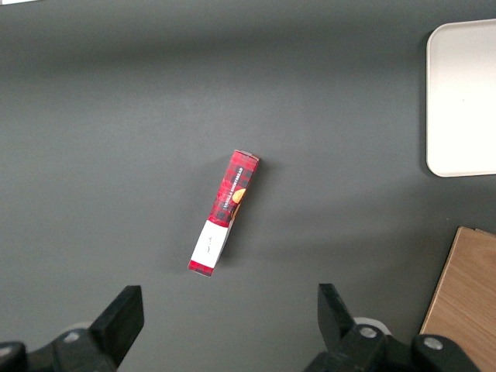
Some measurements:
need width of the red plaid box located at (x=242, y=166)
approximately 3.8 centimetres

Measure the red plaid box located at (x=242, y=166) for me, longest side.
approximately 21.7 centimetres

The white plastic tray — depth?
approximately 52.1 centimetres

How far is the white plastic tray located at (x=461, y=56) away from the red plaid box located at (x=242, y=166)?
approximately 43.0 centimetres

